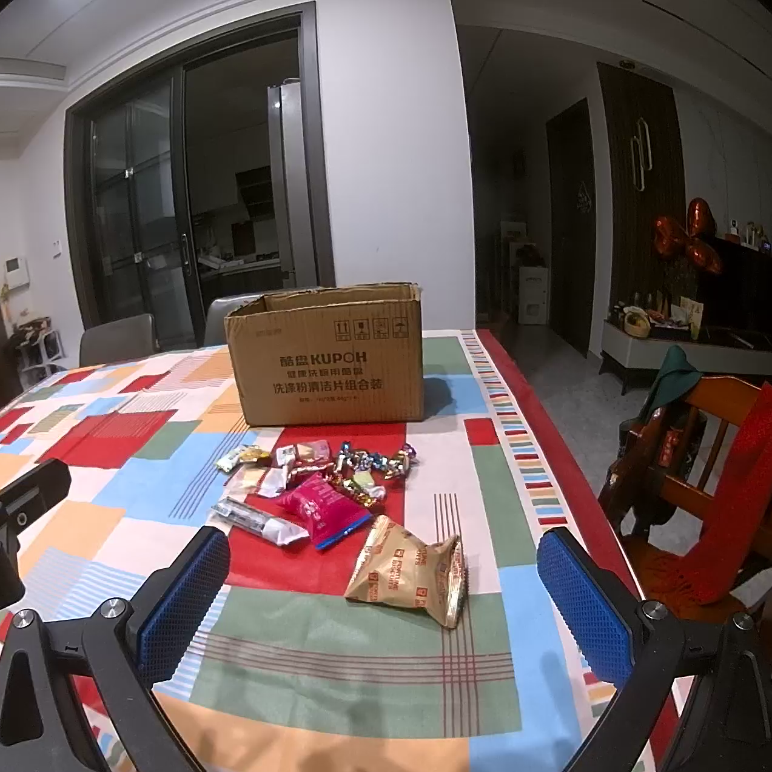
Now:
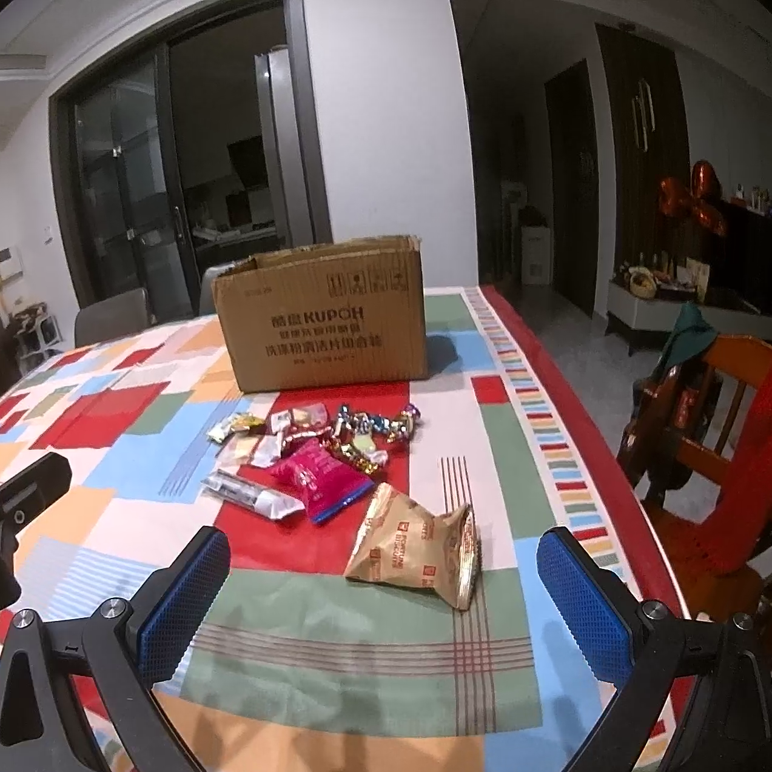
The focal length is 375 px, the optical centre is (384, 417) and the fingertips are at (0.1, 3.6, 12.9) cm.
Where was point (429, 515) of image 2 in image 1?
[423, 544]
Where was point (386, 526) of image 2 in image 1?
[384, 552]
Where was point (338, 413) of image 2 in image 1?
[340, 450]
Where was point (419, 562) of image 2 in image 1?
[413, 585]
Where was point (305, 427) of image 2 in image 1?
[309, 461]
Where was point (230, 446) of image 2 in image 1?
[237, 475]
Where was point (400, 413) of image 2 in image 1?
[397, 452]
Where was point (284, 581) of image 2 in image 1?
[288, 600]
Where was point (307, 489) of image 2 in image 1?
[312, 519]
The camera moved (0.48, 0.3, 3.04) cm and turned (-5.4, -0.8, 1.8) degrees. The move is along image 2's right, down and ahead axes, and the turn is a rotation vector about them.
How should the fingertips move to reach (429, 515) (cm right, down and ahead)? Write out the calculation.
Same point in image 1: (423, 544)
Lens distortion: too large to triangulate
Depth by eye ~ 21.3 cm
Right of the camera ~ 2.7 cm
Down from the camera ~ 5.8 cm
Offset = (right, down, depth) - fingertips = (2.7, 5.8, 21.3) - (0.1, 3.6, 12.9) = (2.6, 2.2, 8.4) cm
If I closed now, would that point be between the fingertips? no
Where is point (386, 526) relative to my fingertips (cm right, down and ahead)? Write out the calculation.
Same point in image 1: (384, 552)
Lens distortion: too large to triangulate
Depth by eye ~ 21.7 cm
Right of the camera ~ 0.1 cm
Down from the camera ~ 6.5 cm
Offset = (right, down, depth) - fingertips = (0.1, 6.5, 21.7) - (0.1, 3.6, 12.9) = (0.0, 2.9, 8.8) cm
If I closed now, would that point be between the fingertips? no
